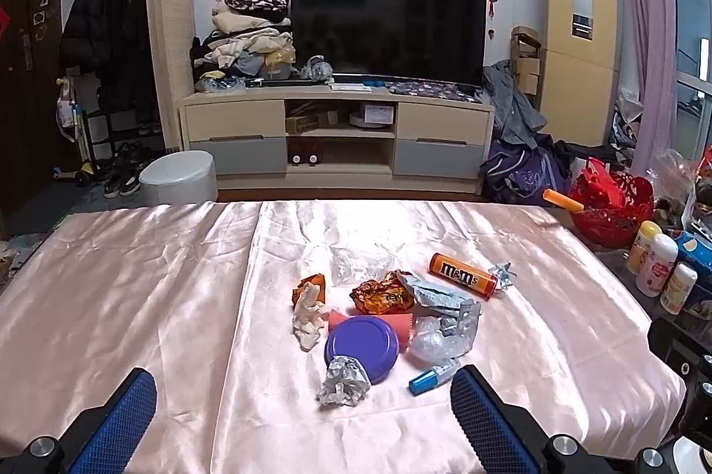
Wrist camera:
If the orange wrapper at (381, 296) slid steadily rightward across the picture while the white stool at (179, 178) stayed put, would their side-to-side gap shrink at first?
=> no
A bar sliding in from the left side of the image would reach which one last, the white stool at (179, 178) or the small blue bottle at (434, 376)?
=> the small blue bottle
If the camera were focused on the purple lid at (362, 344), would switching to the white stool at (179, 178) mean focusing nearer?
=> no
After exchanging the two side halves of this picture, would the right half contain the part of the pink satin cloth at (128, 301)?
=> yes
